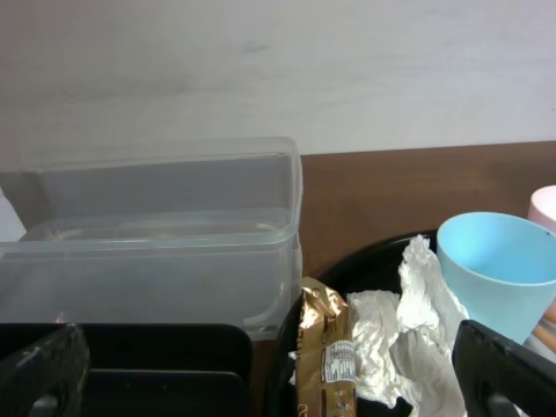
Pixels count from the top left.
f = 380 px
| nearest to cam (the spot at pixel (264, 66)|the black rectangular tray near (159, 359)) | The black rectangular tray near (159, 359). |
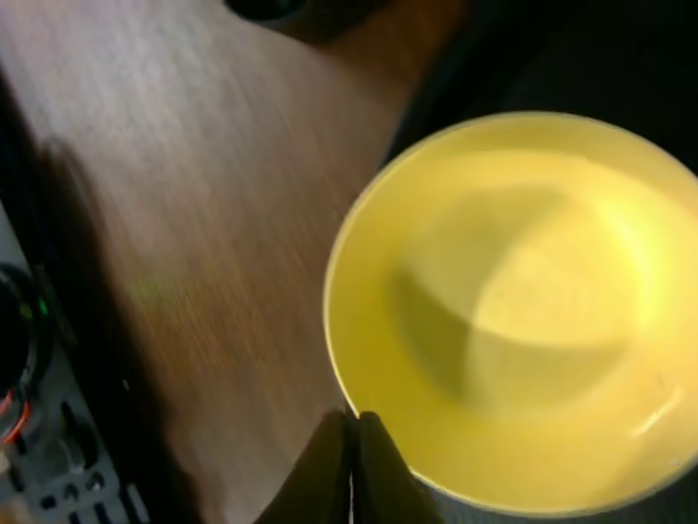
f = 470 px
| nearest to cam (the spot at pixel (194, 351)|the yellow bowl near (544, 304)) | The yellow bowl near (544, 304). |
